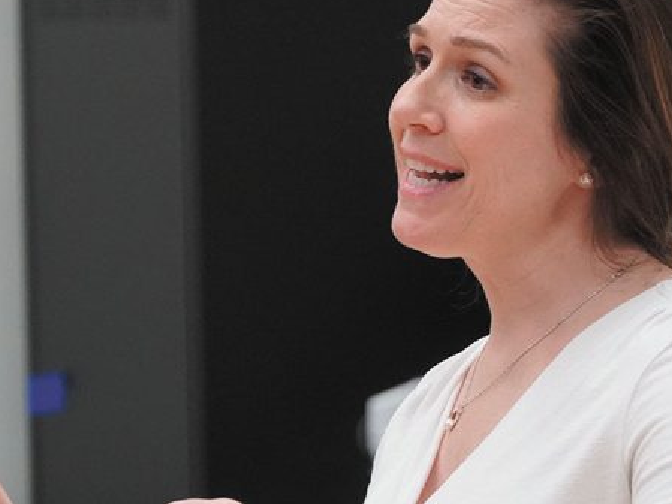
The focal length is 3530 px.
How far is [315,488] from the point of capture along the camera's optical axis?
7021 mm

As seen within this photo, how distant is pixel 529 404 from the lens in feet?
8.54

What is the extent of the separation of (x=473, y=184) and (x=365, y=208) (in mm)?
4384

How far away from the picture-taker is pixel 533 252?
278 centimetres

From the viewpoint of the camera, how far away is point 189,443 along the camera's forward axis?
697 centimetres

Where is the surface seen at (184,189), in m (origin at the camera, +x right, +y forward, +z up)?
(-0.30, 6.96, 0.12)

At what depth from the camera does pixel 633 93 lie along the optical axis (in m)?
2.69

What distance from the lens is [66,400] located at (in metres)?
7.14

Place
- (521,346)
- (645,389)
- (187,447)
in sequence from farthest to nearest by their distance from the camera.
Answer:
(187,447) > (521,346) > (645,389)

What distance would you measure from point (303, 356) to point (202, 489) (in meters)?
0.33

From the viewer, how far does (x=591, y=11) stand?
2672mm

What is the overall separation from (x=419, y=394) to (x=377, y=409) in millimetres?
2722

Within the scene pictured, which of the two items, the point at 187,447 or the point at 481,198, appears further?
the point at 187,447

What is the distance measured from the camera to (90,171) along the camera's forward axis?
7091mm

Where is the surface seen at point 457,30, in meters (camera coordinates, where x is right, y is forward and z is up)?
(0.09, 2.73, 0.17)

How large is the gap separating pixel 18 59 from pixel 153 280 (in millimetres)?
801

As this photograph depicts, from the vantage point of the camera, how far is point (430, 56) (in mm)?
2825

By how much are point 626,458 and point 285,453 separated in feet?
15.2

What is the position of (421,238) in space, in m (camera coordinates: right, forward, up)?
(0.07, 2.77, 0.01)

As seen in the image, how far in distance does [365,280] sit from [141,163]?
51 cm

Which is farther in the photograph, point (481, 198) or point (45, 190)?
point (45, 190)

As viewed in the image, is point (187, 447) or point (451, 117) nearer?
point (451, 117)

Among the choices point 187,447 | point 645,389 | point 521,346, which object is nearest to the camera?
point 645,389
